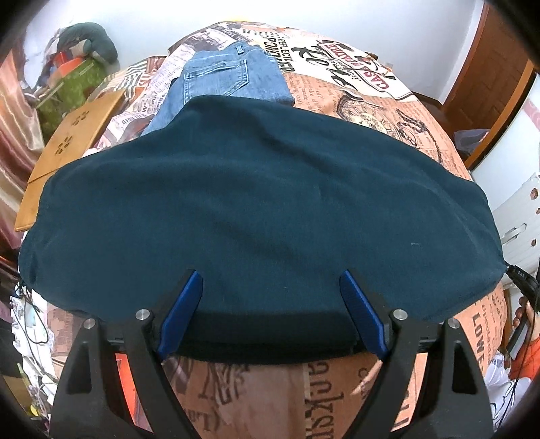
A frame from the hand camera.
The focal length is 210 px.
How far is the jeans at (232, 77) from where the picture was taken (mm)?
271
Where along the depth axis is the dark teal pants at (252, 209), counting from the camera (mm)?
149
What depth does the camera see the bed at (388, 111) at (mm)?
324
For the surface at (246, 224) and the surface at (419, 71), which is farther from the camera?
surface at (419, 71)
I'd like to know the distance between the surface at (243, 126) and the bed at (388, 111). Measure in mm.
319
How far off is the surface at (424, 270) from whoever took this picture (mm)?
127
